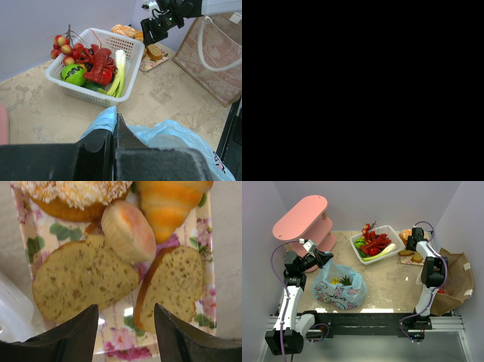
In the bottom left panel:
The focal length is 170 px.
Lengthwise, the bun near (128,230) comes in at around 62 millimetres.
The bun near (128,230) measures 41 millimetres across.
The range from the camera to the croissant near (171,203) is 164 millimetres.
